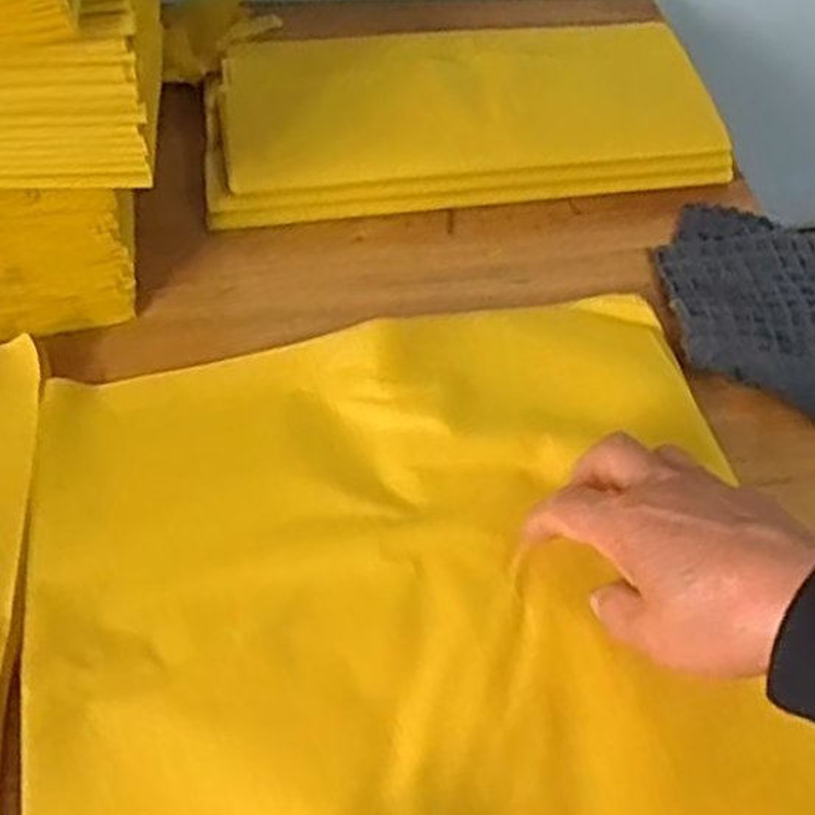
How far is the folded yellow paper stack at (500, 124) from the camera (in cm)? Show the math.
Edges: (207, 138), (708, 94)
Real span: about 30.8 cm
Span in pixels = sqrt((708 - 207)^2 + (138 - 94)^2) = 503 px
Focal length: about 950 px
Depth = focal length * real span / span in pixels = 950 * 30.8 / 503 = 58.2 cm
